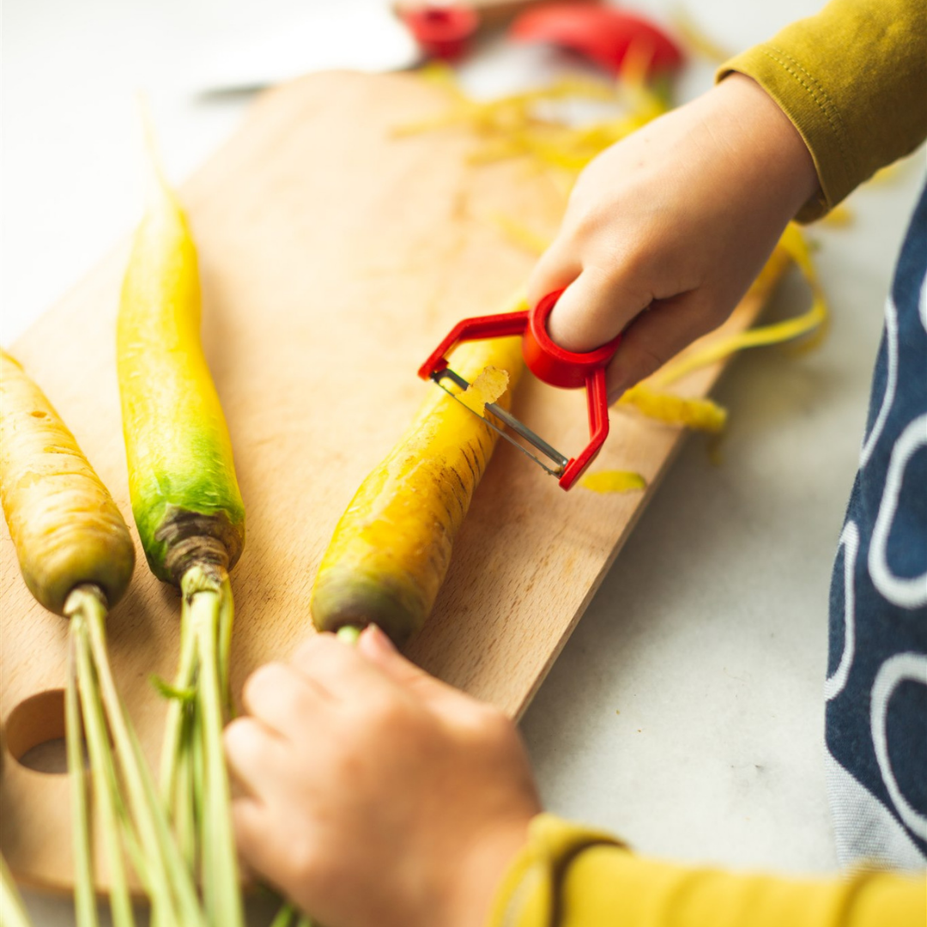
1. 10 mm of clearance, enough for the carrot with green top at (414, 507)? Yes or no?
No.
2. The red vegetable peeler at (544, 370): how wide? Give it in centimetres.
6.4 cm.
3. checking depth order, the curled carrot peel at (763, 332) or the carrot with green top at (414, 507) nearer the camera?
The carrot with green top.
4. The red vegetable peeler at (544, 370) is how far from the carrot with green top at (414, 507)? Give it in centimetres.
6.9 cm.
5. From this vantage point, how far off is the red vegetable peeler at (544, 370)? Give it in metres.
0.485 m.
